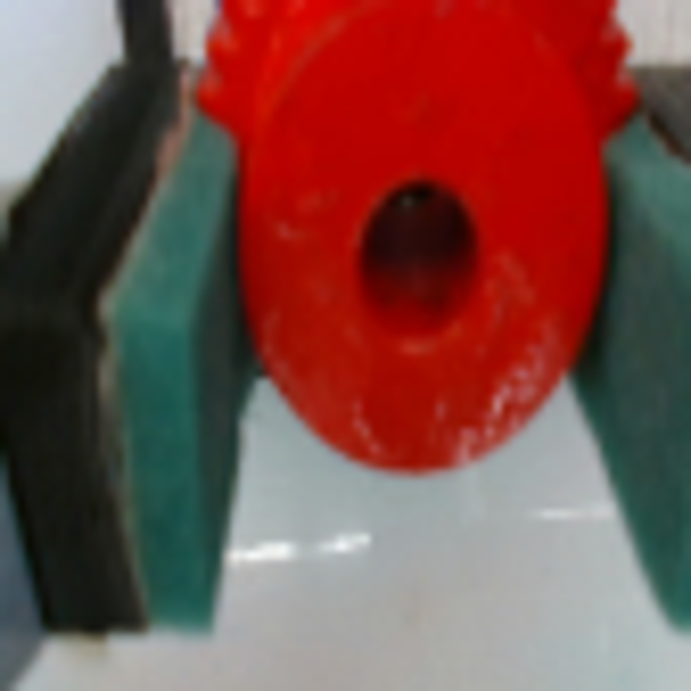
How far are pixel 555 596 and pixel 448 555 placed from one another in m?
0.077

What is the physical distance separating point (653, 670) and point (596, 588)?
0.322ft

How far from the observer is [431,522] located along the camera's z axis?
32.7 cm

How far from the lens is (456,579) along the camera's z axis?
339 millimetres

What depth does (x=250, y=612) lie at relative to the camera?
346mm

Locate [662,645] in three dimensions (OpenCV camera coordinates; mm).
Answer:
(208, 200, 366)

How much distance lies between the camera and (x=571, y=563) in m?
0.340

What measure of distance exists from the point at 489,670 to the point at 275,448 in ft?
0.683

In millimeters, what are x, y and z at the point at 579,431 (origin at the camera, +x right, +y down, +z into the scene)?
(121, 45, 313)

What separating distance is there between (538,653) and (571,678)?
0.038m

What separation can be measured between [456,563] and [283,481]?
0.109m

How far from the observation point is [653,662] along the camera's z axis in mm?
370

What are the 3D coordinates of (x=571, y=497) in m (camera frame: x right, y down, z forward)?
(0.123, 0.084, 0.326)

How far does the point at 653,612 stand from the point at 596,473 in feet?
0.401

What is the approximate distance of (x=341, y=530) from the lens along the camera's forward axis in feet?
1.074

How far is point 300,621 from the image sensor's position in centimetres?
34.8

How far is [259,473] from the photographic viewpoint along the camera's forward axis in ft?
1.032

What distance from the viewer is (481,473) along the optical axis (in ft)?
1.036
